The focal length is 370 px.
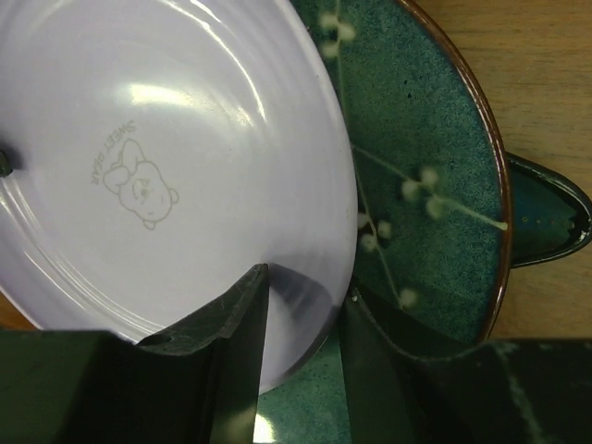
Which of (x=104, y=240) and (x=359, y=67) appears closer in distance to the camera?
(x=359, y=67)

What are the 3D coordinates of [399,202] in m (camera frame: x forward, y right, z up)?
(0.137, 0.036, 0.010)

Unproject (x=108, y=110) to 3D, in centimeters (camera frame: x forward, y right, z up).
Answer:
(15.3, -8.3, 5.0)

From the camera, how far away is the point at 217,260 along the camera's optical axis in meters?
0.154

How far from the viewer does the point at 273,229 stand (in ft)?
0.458

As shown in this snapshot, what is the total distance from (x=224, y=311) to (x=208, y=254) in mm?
65

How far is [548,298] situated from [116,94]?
0.205m

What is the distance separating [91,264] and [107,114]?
0.077 metres

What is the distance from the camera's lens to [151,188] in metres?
0.156

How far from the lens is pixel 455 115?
11.5 cm

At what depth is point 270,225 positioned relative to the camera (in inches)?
5.50

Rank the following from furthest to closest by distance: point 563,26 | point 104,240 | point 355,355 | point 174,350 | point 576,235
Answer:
point 104,240 > point 563,26 > point 576,235 > point 355,355 > point 174,350

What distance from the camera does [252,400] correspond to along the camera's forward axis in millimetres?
107

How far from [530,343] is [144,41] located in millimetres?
157

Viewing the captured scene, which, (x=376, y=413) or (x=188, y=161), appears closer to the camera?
(x=376, y=413)

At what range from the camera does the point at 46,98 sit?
0.535 ft

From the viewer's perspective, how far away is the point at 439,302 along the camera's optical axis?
131mm
